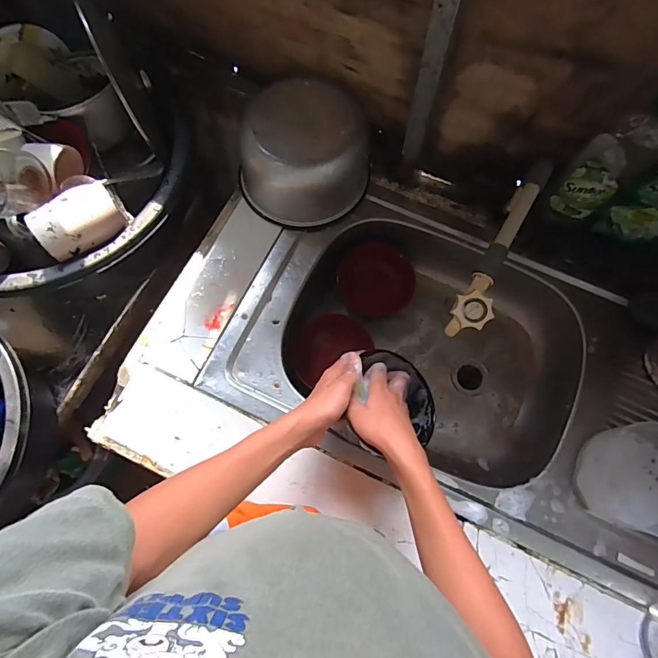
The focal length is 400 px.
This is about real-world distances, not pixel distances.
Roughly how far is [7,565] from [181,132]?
0.693m

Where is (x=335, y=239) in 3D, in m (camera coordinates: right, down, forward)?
(0.012, -0.158, 0.711)

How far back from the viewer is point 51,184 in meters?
0.642

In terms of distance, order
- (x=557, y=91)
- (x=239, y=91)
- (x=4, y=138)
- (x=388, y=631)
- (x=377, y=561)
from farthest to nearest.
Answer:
(x=239, y=91) > (x=4, y=138) > (x=557, y=91) > (x=377, y=561) > (x=388, y=631)

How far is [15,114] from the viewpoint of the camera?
0.672m

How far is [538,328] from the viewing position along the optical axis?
742mm

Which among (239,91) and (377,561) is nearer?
(377,561)

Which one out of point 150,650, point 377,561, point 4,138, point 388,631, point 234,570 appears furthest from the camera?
point 4,138

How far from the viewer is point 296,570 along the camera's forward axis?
0.784 feet

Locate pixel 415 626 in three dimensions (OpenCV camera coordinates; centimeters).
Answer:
(4.9, 16.8, 22.7)

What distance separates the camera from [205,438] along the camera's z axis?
59.7 cm

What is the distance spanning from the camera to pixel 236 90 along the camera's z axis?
0.806 meters

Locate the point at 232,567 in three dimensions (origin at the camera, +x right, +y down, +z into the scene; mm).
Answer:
(-57, 140, 236)

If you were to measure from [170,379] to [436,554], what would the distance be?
0.445 meters

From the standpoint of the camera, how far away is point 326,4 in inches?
22.25

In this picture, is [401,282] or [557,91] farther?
[401,282]

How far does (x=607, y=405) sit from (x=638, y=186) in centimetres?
33.9

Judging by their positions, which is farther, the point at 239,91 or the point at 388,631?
the point at 239,91

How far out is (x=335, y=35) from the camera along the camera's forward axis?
0.602 metres

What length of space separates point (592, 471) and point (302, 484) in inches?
16.58

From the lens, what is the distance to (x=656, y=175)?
0.579 m

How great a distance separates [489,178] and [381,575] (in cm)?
69.9

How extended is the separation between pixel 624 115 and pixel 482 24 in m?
0.212
